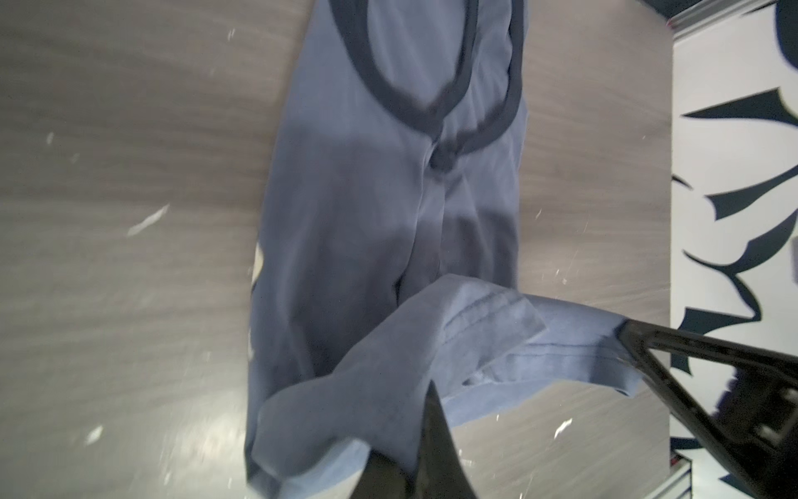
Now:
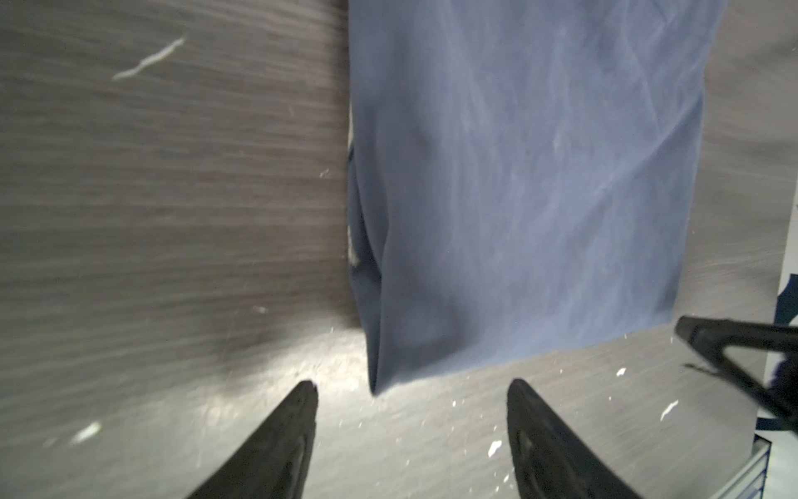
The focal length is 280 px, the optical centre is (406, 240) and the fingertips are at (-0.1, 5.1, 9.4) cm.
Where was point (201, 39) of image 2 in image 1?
[178, 204]
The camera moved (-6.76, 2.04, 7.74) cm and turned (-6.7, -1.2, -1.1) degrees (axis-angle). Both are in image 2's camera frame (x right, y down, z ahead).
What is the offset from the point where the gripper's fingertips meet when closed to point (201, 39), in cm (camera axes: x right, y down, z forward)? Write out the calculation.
Same point in image 1: (178, 204)
Lens distortion: small
Without the rotation = (178, 204) rotated by (6.7, 1.2, 1.1) degrees = (184, 167)
Parallax in y = 167 − 39 = 128 px
Pixels from centre = 167 − 240 = -73 px
Depth = (focal length × move down − pixels from centre × move ahead) ÷ parallax = (280 × 2.04 − (-73) × 7.74) ÷ 128 = (571.2 − (-565.02)) ÷ 128 = 1136.22 ÷ 128 = 8.9 cm
Right of the camera ≈ -6.6 cm
Down from the camera ≈ -6.0 cm
From the fingertips = (right, down, depth) − fingertips = (-6.6, -6.0, 8.9) − (-0.1, 5.1, 9.4) = (-6.5, -11.1, -0.5) cm
Is that point where the fingertips would close? no
